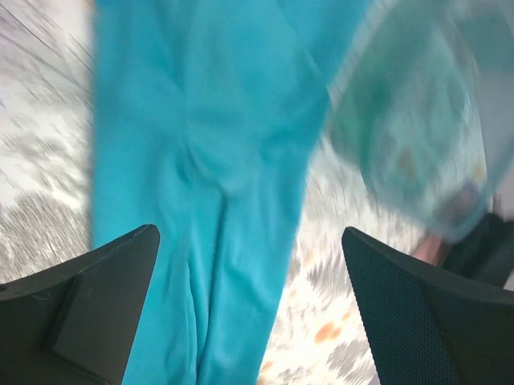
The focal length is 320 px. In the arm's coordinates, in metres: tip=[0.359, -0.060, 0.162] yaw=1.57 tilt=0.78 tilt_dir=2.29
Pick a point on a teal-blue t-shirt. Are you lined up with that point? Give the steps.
Teal-blue t-shirt: at (201, 136)
Going straight down, the gripper lands at: (146, 163)
Gap right in the picture ≈ 0.048 m
Gap up in the picture ≈ 0.017 m
Picture right, in the arm's axes = (cos(yaw), sin(yaw)) = (cos(1.57), sin(1.57)) = (0.001, 1.000)
Picture up, in the arm's axes = (-sin(yaw), cos(yaw)) = (-1.000, 0.001)
Move = gap right · picture right + gap up · picture up = 0.048 · (0.001, 1.000) + 0.017 · (-1.000, 0.001) = (-0.017, 0.048) m
Target = tip + move = (0.359, -0.060) + (-0.017, 0.048) = (0.342, -0.012) m
Length of the move = √((-0.017)² + 0.048²) = 0.051 m
Lined up (within 0.02 m)? 0.051 ≥ 0.02, so no
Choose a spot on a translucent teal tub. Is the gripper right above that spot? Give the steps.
Translucent teal tub: at (409, 128)
Going straight down, the gripper lands at: (146, 163)
Gap right in the picture ≈ 0.392 m
Gap up in the picture ≈ -0.013 m (measured in the arm's xy plane; from this camera angle, the point appears above the landing spot)
Picture right, in the arm's axes = (cos(yaw), sin(yaw)) = (cos(1.57), sin(1.57)) = (0.001, 1.000)
Picture up, in the arm's axes = (-sin(yaw), cos(yaw)) = (-1.000, 0.001)
Move = gap right · picture right + gap up · picture up = 0.392 · (0.001, 1.000) + (-0.013) · (-1.000, 0.001) = (0.013, 0.392) m
Target = tip + move = (0.359, -0.060) + (0.013, 0.392) = (0.372, 0.332) m
Length of the move = √(0.013² + 0.392²) = 0.392 m
Lined up (within 0.02 m)? 0.392 ≥ 0.02, so no
